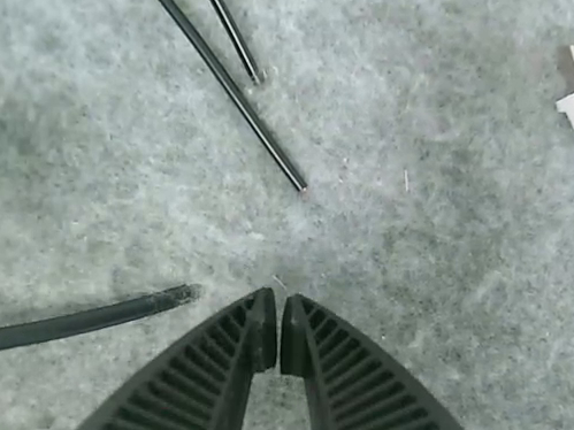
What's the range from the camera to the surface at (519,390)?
6 in
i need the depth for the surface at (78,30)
6 in
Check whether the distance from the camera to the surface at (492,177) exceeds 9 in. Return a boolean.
False
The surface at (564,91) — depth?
6 in
